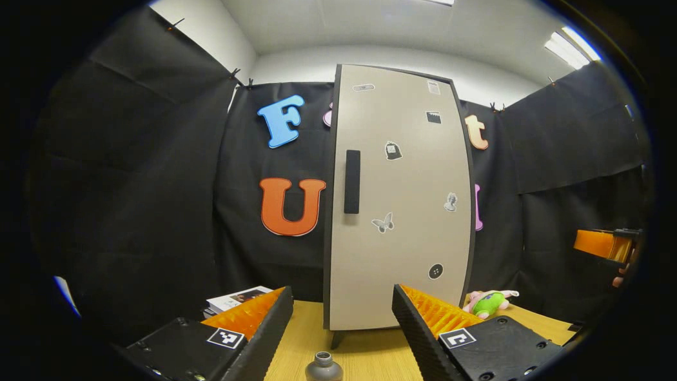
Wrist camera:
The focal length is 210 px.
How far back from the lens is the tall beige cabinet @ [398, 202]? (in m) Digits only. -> 0.441
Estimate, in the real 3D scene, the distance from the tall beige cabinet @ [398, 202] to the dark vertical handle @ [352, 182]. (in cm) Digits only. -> 11.5
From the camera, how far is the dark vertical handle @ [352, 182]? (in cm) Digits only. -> 44.3
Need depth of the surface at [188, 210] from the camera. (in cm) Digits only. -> 69.2
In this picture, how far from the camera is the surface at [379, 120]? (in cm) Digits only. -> 47.7
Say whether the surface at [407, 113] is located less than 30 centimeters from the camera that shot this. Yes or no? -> no
